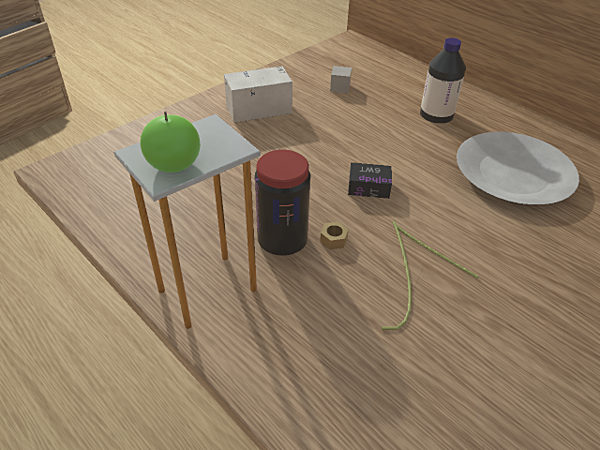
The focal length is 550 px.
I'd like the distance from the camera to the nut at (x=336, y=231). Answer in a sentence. The camera sees the nut at (x=336, y=231) at a depth of 85.9 cm.
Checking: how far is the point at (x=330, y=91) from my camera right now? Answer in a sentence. The point at (x=330, y=91) appears at a camera distance of 118.3 cm.
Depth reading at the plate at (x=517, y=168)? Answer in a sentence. The z-distance from the camera to the plate at (x=517, y=168) is 99.4 cm.
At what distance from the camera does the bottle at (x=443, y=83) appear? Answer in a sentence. The distance between the camera and the bottle at (x=443, y=83) comes out to 104.2 cm.
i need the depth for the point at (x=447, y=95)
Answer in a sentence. The point at (x=447, y=95) has a depth from the camera of 105.7 cm.
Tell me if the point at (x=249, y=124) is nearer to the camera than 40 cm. no
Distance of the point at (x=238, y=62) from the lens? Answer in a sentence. The distance from the camera to the point at (x=238, y=62) is 283.6 cm.
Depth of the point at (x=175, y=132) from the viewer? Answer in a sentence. From the lens, the point at (x=175, y=132) is about 54.5 cm away.
